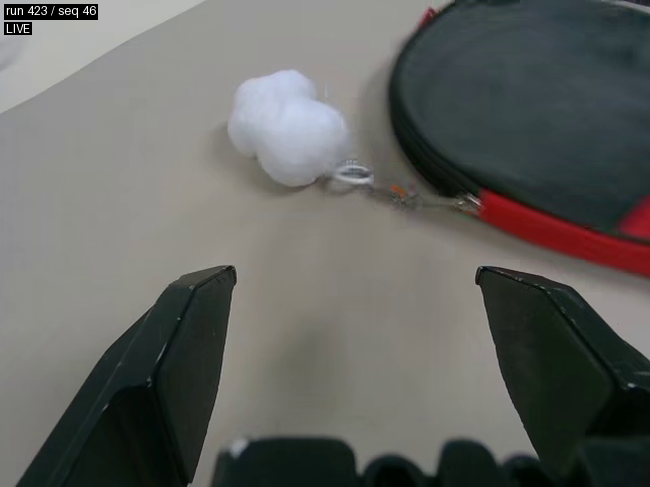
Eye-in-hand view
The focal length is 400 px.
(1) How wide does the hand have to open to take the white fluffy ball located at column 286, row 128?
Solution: 4.0 centimeters
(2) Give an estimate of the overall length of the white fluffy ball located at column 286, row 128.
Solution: 5.7 centimeters
